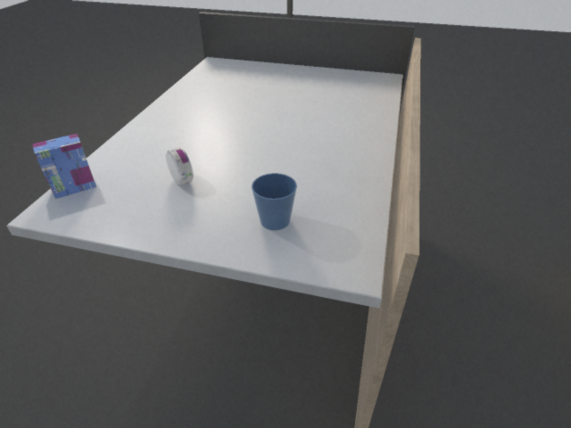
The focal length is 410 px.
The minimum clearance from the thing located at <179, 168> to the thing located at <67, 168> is 169 millimetres.
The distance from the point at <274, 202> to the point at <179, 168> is 265 millimetres.
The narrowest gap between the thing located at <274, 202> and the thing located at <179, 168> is 185 millimetres.
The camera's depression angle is 40 degrees.
